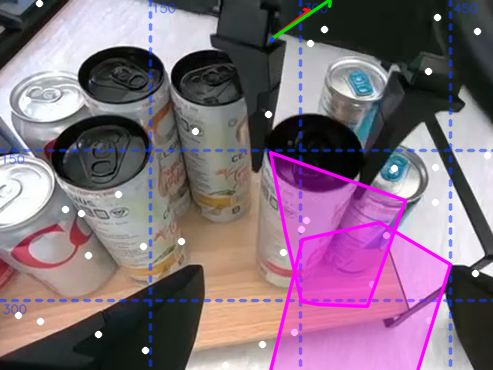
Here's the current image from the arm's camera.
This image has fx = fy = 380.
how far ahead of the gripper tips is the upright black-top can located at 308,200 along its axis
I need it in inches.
4.0
